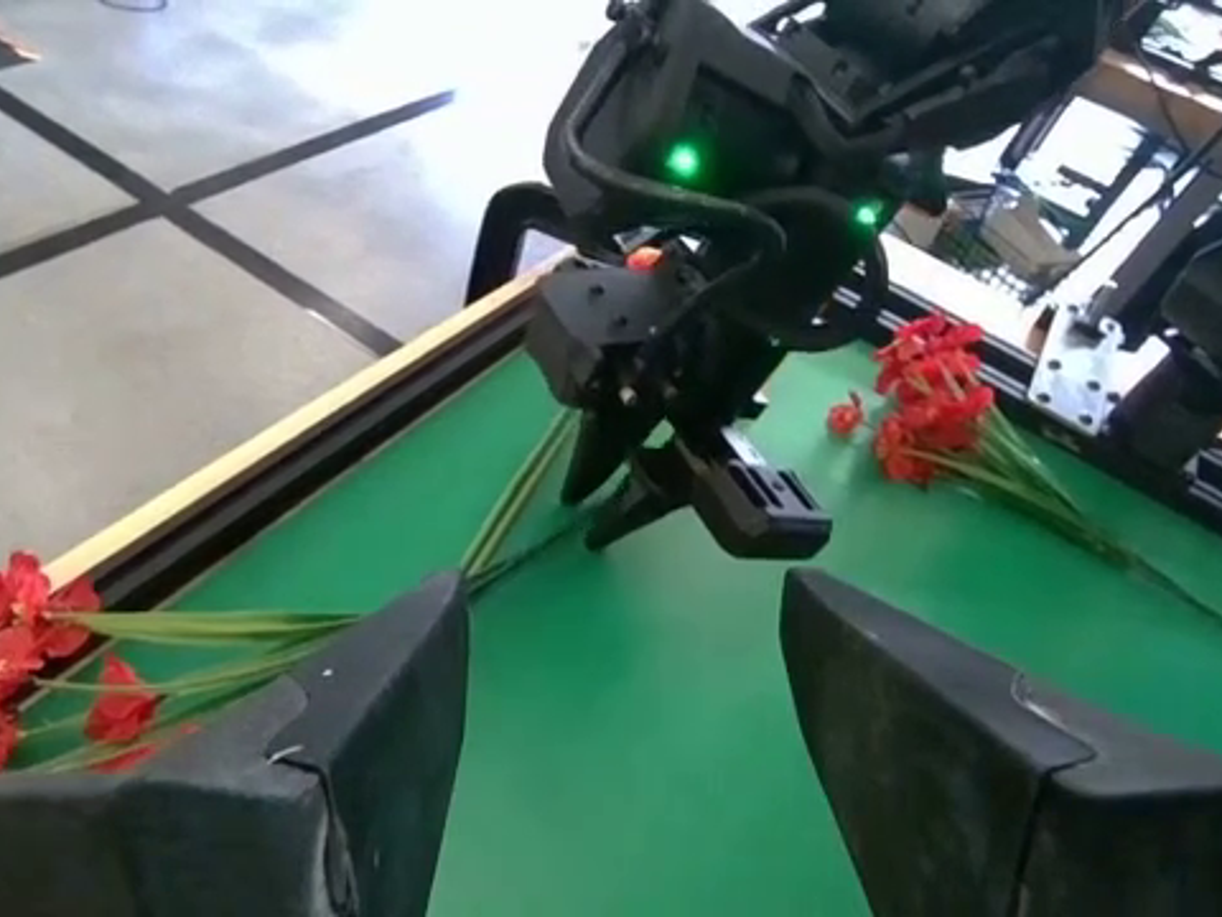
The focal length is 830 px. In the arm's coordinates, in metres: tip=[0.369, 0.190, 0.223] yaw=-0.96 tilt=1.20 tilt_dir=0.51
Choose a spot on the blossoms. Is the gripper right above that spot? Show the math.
Blossoms: at (31, 635)
Where the gripper would land: below the picture
Offset right in the picture ≈ -0.154 m
Offset up in the picture ≈ 0.106 m
Picture right, in the arm's axes = (cos(yaw), sin(yaw)) = (cos(-0.96), sin(-0.96)) = (0.574, -0.819)
Picture up, in the arm's axes = (-sin(yaw), cos(yaw)) = (0.819, 0.574)
Move = offset right × picture right + offset up × picture up = -0.154 × (0.574, -0.819) + 0.106 × (0.819, 0.574) = (-0.002, 0.187) m
New position = tip + move = (0.369, 0.190) + (-0.002, 0.187) = (0.367, 0.377) m
Length of the move = √((-0.002)² + 0.187²) = 0.187 m
Lined up (within 0.02 m)? 0.187 ≥ 0.02, so no
